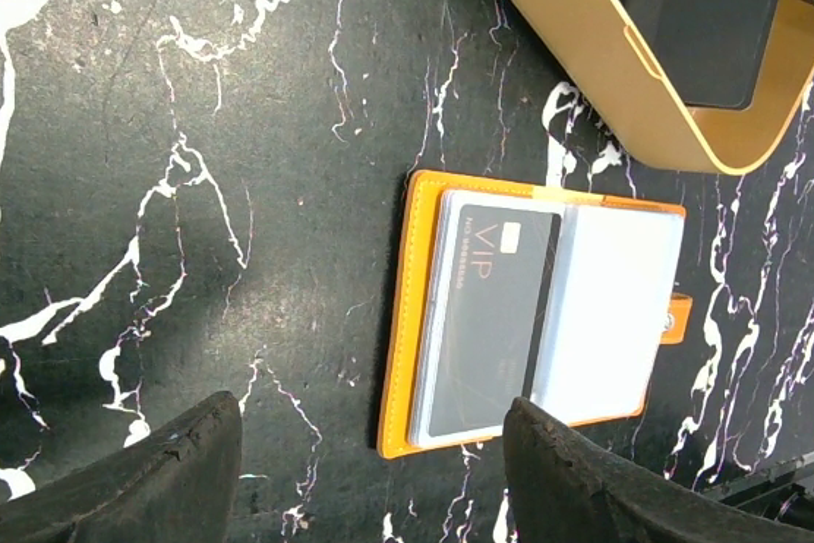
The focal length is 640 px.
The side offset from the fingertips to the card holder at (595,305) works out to 0.093 m right.
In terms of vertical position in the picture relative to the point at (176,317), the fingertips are further down.
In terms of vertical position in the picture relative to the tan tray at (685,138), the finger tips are further down.
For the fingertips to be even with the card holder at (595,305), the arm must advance 0.097 m.
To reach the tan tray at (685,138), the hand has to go right.
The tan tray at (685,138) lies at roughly 0.224 m from the camera.
